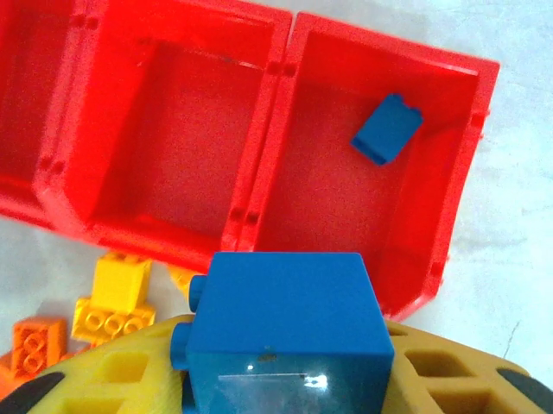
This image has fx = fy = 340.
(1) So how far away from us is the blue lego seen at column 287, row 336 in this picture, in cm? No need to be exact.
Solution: ~6 cm
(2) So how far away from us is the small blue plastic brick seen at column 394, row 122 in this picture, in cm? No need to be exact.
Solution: ~24 cm
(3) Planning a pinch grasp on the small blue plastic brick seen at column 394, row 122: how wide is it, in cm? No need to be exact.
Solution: ~3 cm
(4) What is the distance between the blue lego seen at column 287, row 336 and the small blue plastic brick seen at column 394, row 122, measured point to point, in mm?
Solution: ~208 mm
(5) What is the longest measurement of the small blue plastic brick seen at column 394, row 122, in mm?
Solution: ~45 mm
